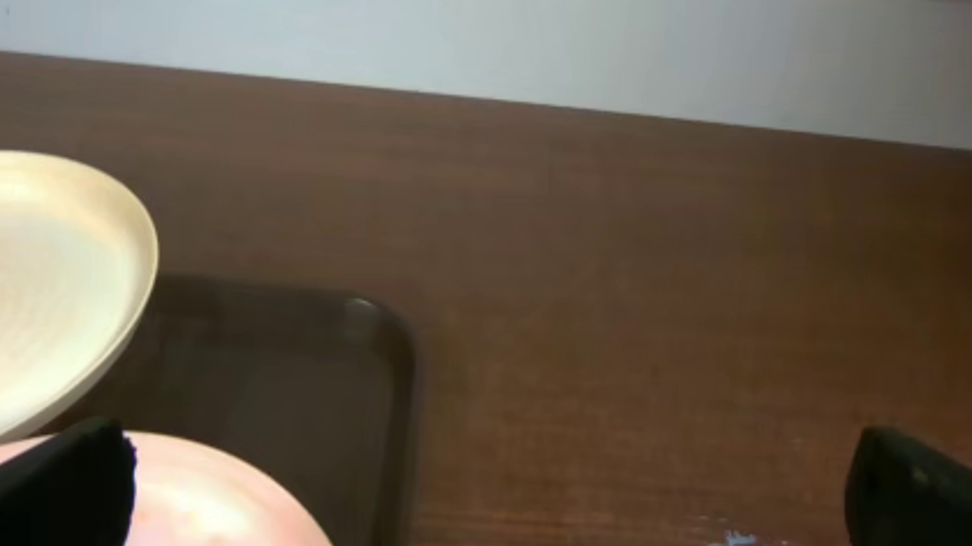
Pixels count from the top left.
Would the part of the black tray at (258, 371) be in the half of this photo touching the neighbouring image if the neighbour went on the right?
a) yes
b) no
b

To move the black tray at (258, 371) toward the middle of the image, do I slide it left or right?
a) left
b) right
b

